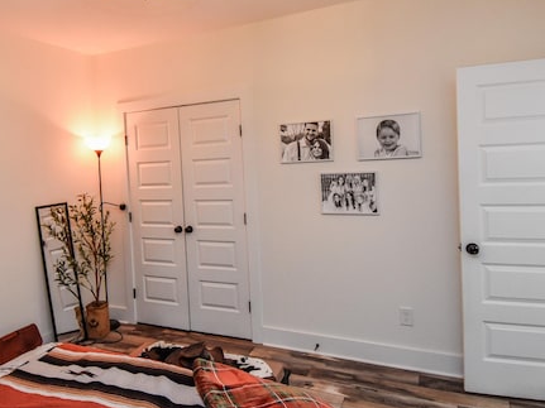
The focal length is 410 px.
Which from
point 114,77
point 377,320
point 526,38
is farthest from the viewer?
point 114,77

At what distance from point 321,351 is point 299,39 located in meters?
2.47

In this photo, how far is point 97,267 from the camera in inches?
149

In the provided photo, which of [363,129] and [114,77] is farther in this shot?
[114,77]

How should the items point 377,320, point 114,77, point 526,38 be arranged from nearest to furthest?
point 526,38
point 377,320
point 114,77

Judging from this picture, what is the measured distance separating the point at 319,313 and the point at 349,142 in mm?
1379

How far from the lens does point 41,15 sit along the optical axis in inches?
106

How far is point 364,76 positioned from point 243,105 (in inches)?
38.6

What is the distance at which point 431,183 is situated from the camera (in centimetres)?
299

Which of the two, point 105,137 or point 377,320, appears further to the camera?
point 105,137

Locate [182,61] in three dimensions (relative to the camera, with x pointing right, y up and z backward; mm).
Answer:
(-814, 1292, -3518)

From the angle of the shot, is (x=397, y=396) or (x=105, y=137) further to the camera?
(x=105, y=137)

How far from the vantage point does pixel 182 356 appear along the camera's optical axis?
2.45 metres

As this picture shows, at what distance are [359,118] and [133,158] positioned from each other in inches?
84.2

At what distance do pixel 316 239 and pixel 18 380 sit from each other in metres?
2.20

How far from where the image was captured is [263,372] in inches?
96.1

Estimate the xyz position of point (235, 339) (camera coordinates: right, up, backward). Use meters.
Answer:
(-0.34, -1.18, -3.64)

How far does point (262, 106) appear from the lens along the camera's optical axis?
10.9 ft

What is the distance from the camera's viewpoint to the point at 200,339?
3653 mm

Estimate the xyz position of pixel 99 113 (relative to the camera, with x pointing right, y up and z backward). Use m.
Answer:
(-1.77, 0.93, -3.90)

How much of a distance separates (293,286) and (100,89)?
2682mm

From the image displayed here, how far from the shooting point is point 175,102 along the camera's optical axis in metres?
3.57

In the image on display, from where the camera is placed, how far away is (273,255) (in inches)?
136
